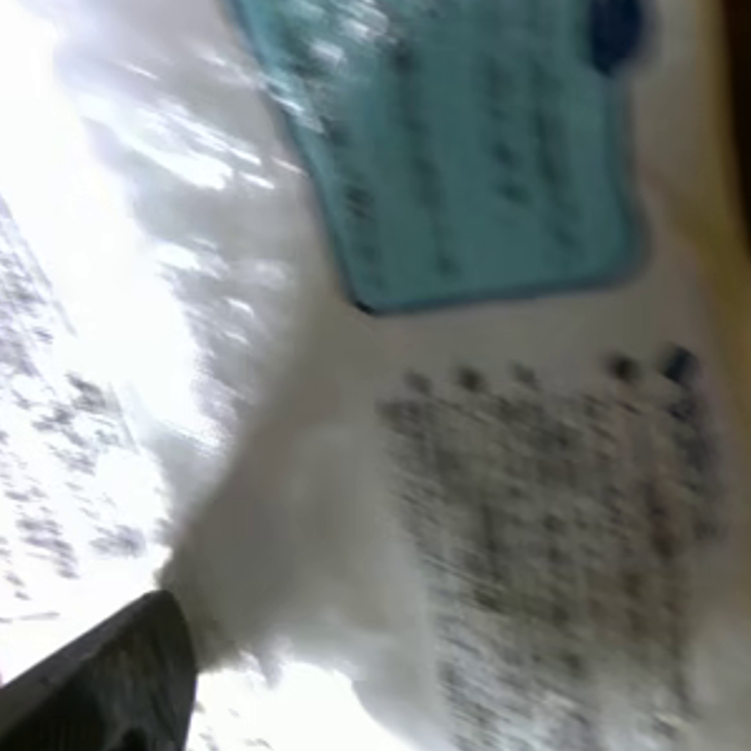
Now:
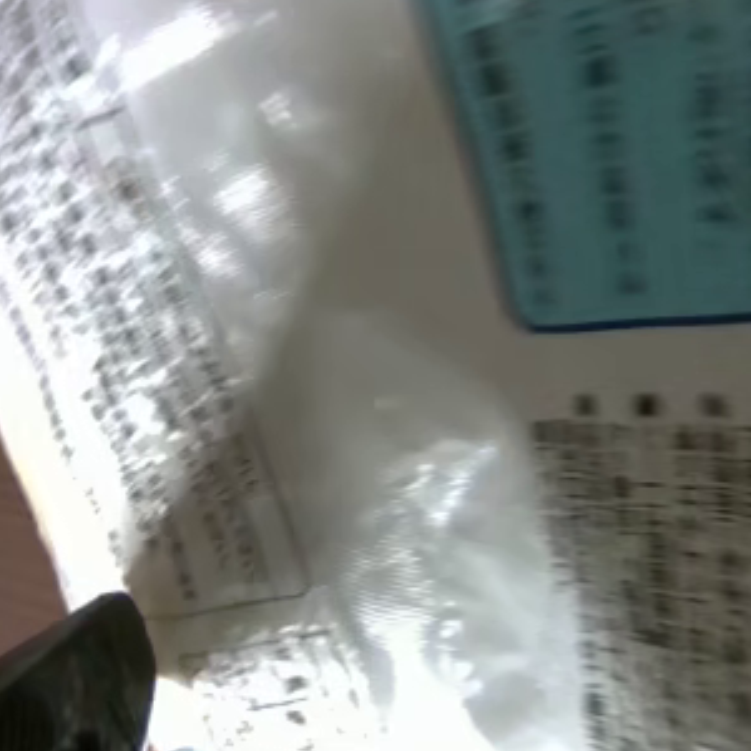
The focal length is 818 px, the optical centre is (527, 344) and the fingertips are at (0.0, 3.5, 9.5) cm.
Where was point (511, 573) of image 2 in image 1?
[369, 553]
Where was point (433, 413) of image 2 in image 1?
[292, 401]
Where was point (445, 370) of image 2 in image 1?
[301, 359]
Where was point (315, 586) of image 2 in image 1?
[197, 576]
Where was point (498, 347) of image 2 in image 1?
[340, 333]
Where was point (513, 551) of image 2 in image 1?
[369, 531]
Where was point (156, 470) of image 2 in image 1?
[31, 471]
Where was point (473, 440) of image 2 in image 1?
[323, 425]
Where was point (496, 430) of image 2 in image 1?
[343, 414]
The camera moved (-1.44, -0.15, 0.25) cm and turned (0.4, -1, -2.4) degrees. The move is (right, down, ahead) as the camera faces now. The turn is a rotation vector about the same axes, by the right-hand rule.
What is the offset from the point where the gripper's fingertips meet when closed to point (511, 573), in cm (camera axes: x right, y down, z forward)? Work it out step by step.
In image 1: (369, 553)
Lens distortion: small
Without the rotation = (369, 553) rotated by (-0.4, 1, 2.4) degrees = (375, 552)
Shift in x = 375 - 511 = -136 px
Pixels from centre = 375 - 527 = -152 px
Depth = (focal length * move right - pixels from centre * move ahead) / shift = (818 * (-1.44) - (-152) * 0.25) / (-136) = (-1177.92 - (-38)) / (-136) = -1139.92 / (-136) = 8.4 cm
Right of the camera = (x - centre x) * depth / focal length = (511 - 527) * 8.4 / 818 = -0.2 cm
Down from the camera = (y - centre y) * depth / focal length = (573 - 344) * 8.4 / 818 = 2.4 cm
From the fingertips = (right, down, depth) - fingertips = (-0.2, 2.4, 8.4) - (0.0, 3.5, 9.5) = (-0.2, -1.1, -1.1) cm
If I closed now, would that point be between the fingertips? maybe
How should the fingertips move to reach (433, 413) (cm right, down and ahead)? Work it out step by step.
In image 1: (292, 401)
Lens distortion: small
Without the rotation = (292, 401) rotated by (-0.4, 1, 2.4) degrees = (305, 397)
Shift in x = 305 - 433 = -128 px
Pixels from centre = 305 - 527 = -222 px
Depth = (focal length * move right - pixels from centre * move ahead) / shift = (818 * (-1.44) - (-222) * 0.25) / (-128) = (-1177.92 - (-55.5)) / (-128) = -1122.42 / (-128) = 8.8 cm
Right of the camera = (x - centre x) * depth / focal length = (433 - 527) * 8.8 / 818 = -1.0 cm
Down from the camera = (y - centre y) * depth / focal length = (413 - 344) * 8.8 / 818 = 0.7 cm
From the fingertips = (right, down, depth) - fingertips = (-1.0, 0.7, 8.8) - (0.0, 3.5, 9.5) = (-1.0, -2.8, -0.7) cm
If I closed now, would that point be between the fingertips? no
